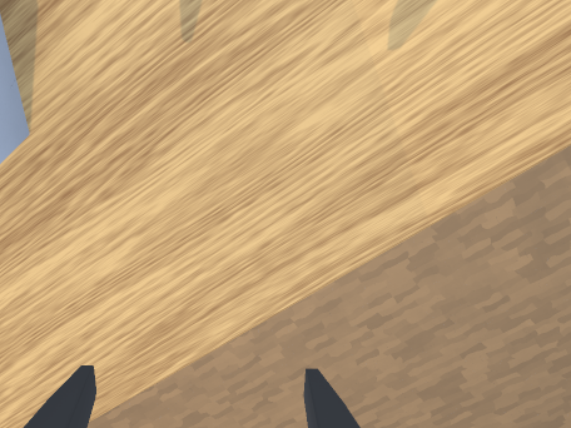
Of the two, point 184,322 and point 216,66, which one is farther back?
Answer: Looks like point 184,322.
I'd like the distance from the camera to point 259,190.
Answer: The camera is 234 mm from point 259,190.
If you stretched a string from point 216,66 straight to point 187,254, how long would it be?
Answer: It comes to 81 mm.
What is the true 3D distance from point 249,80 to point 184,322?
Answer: About 114 mm, straight-line.
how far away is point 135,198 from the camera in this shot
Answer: 233 mm from the camera.
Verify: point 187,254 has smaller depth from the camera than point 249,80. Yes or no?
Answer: no
